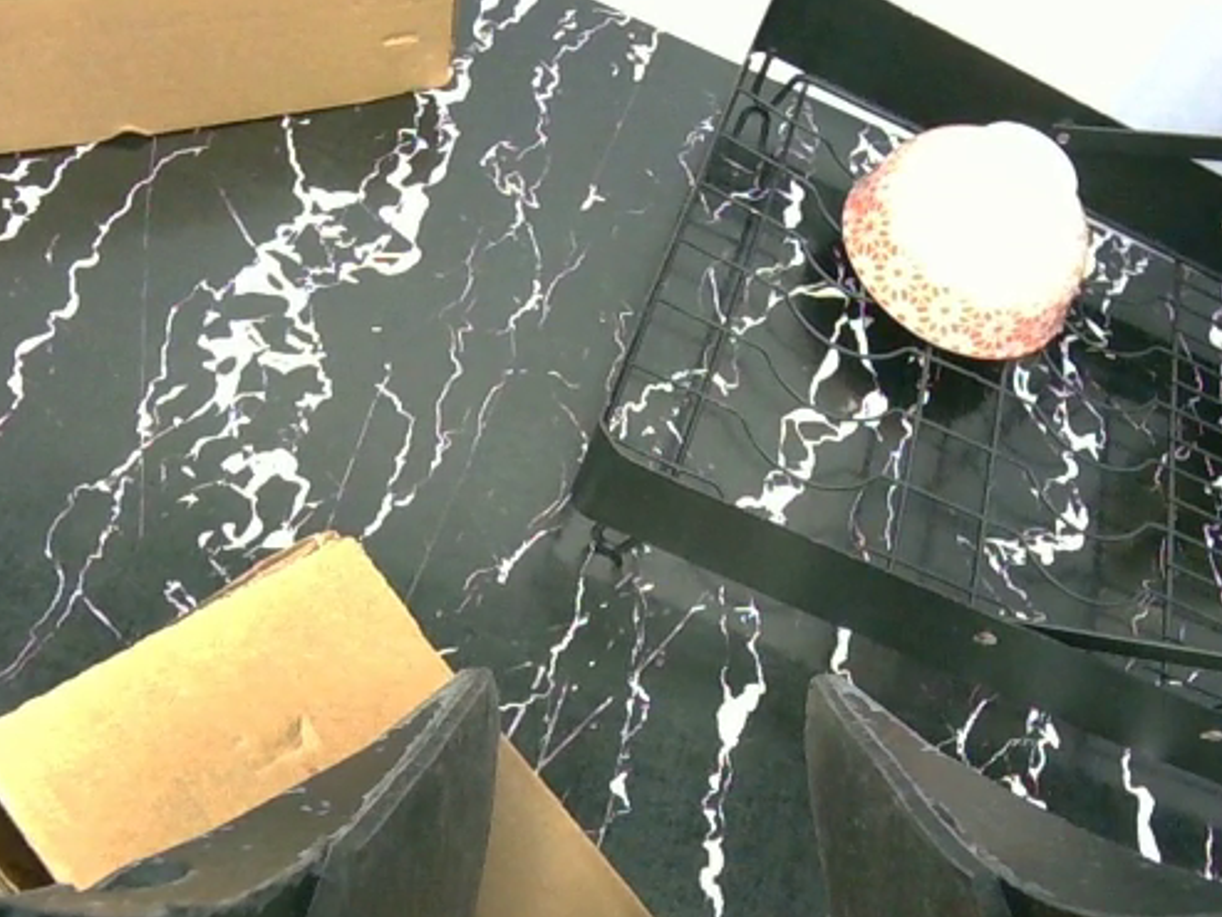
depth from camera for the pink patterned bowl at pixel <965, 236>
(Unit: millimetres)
406mm.
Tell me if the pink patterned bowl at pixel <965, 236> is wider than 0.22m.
No.
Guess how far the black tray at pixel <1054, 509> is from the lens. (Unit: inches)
17.5in.
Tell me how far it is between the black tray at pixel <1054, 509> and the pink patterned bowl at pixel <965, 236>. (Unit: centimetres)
13.0cm.
